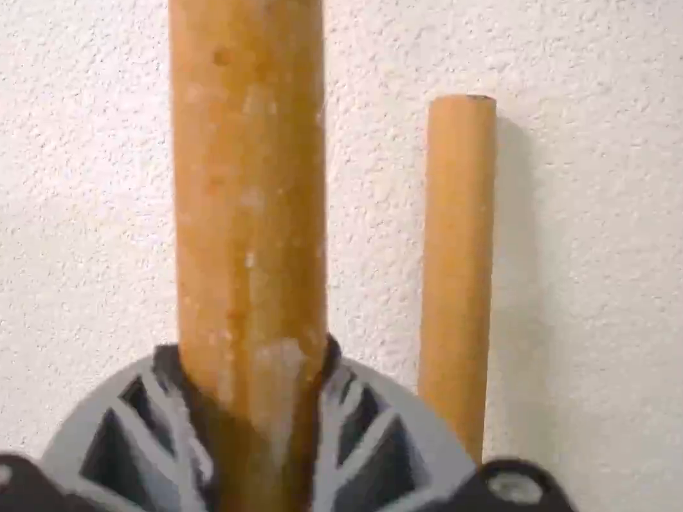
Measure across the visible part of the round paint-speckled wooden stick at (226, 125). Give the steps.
True size ~ 2.2 cm
Edge pixels: (173, 126), (322, 124)
Apparent size = sqrt((322 - 173)**2 + (126 - 124)**2) = 149 px
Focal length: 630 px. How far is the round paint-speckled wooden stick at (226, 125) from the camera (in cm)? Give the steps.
Depth = focal length * true size / apparent size = 630 * 2.2 / 149 = 9.3 cm
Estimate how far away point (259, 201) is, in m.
0.09
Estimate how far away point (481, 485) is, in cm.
7.6
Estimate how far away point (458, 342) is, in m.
0.27
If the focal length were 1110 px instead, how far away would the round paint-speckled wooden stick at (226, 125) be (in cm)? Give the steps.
Depth = focal length * true size / apparent size = 1110 * 2.2 / 149 = 16.4 cm
